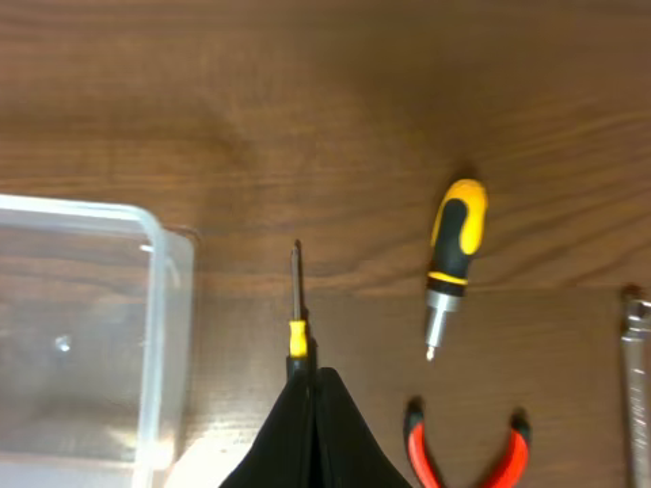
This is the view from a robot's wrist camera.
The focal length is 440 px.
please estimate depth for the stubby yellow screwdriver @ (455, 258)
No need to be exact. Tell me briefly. Roughly 28 cm.
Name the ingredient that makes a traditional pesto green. Basil
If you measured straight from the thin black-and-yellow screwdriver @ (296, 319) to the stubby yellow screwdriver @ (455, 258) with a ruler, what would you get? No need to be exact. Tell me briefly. Best guess: 11 cm.
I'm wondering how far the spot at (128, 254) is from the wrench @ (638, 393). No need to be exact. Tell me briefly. Somewhere around 36 cm.
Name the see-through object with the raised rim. A clear plastic container
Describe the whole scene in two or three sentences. Several hand tools are spread out on a brown wooden surface, including two black-and-yellow screwdrivers and a tool with red handles. A clear plastic container sits on the left, and a silver metal tool is partly visible at the right edge. The dark tip of a gripper reaches in from the bottom.
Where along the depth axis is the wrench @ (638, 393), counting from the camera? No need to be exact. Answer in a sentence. It's about 30 cm away.
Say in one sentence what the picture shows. A dark gripper points at a wooden surface with hand tools and a clear plastic container on it.
